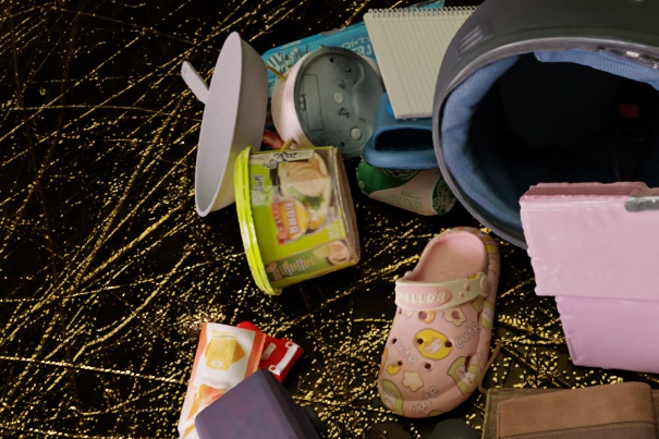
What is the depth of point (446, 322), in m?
0.834
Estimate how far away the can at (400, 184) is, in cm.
100.3
